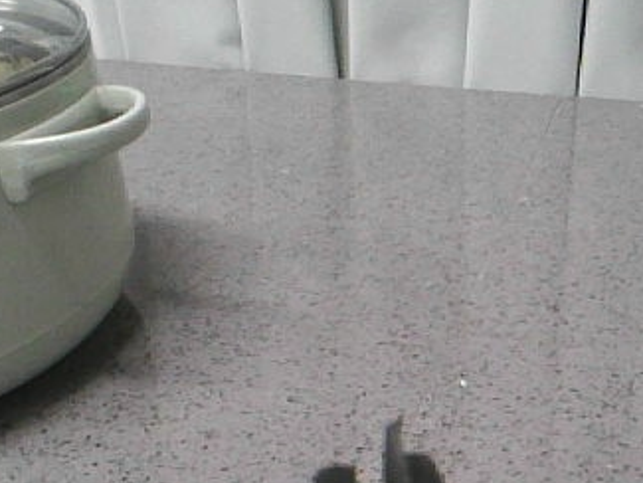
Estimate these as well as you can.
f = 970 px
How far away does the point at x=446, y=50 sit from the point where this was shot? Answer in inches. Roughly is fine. about 31in
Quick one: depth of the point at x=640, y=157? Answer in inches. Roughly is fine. about 25in
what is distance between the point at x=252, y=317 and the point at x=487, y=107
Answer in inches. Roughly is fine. about 13in
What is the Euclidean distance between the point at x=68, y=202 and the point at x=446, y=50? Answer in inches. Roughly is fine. about 18in
